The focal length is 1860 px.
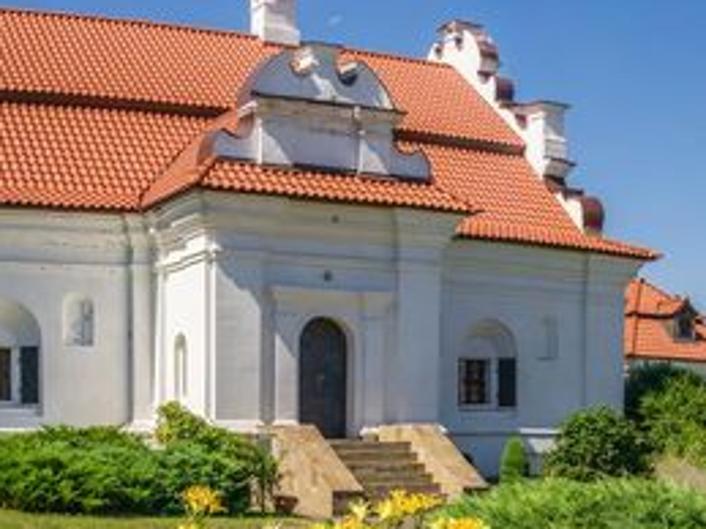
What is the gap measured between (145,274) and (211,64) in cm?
545

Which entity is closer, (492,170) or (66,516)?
(66,516)

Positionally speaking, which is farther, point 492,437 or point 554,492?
point 492,437

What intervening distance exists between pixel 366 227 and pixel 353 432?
3.27 meters

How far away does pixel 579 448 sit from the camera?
3104 centimetres

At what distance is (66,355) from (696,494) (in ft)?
44.2

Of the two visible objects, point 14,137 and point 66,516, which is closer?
point 66,516

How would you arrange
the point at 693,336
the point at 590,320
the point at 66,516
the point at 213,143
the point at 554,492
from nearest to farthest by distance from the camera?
1. the point at 554,492
2. the point at 66,516
3. the point at 213,143
4. the point at 590,320
5. the point at 693,336

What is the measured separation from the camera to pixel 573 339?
34.7 m

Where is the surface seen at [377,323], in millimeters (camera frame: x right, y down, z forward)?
(400, 932, 29838)

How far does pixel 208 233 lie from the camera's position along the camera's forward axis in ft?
93.4

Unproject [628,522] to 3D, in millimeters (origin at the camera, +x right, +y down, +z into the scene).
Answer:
(2874, 2706, 19365)

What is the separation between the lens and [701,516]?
64.1ft

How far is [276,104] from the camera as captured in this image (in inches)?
1164

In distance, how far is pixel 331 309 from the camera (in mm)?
29430

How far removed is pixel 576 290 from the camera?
114 feet

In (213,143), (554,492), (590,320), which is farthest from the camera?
(590,320)

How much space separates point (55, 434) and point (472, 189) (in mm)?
10580

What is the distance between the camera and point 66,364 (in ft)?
101

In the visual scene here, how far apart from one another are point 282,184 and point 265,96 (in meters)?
1.55

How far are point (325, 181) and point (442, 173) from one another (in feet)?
17.7

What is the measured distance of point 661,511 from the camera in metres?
19.6

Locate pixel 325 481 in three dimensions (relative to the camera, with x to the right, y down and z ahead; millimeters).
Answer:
(-361, 3004, 26131)
